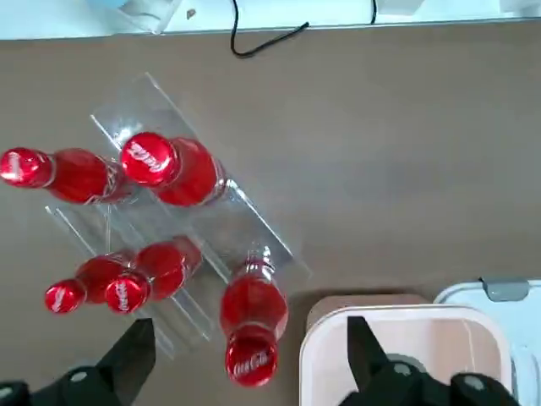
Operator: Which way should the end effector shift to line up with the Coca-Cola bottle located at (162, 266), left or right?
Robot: left
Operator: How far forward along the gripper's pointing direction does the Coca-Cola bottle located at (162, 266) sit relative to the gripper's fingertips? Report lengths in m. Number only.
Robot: 0.127
